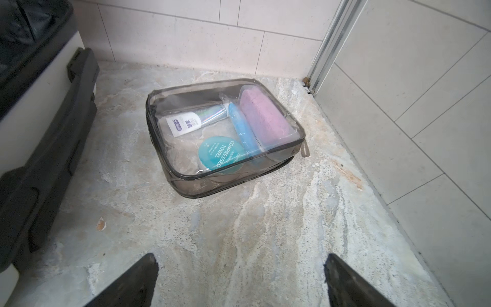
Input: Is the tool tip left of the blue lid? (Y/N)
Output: N
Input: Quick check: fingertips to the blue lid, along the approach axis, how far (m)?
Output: The blue lid lies ahead of the gripper tips, along the gripper axis, by 0.145 meters.
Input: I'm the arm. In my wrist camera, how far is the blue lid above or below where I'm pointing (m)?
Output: For the arm to point straight at the blue lid, its up/down shift in the gripper's own frame is 0.001 meters up.
